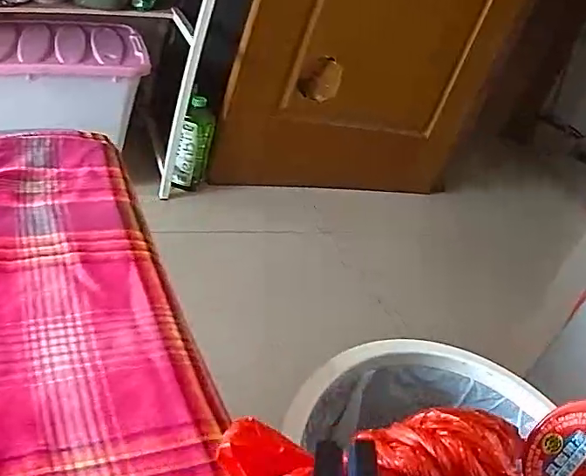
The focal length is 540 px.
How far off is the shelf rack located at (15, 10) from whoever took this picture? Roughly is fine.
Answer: 107 cm.
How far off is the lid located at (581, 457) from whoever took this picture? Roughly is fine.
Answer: 17 cm.
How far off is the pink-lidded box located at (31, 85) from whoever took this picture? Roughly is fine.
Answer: 100 cm.
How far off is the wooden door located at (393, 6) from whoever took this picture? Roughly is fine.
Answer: 127 cm.
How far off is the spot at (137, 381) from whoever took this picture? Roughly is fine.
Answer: 22 cm.
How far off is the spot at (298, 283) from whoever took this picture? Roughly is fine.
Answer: 118 cm.
